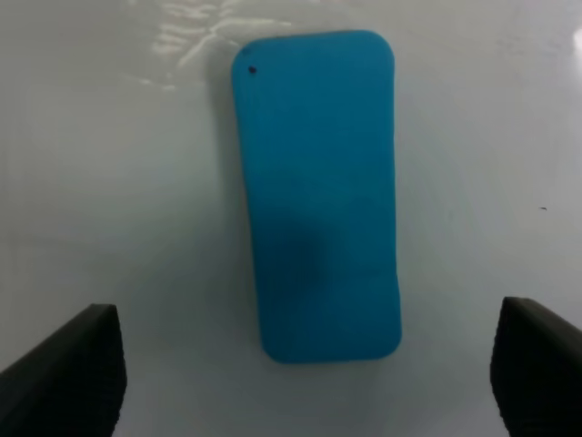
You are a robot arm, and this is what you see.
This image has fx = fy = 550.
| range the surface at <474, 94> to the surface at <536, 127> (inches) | 0.9 |
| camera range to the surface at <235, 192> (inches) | 7.6 |
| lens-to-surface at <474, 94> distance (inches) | 7.1 |
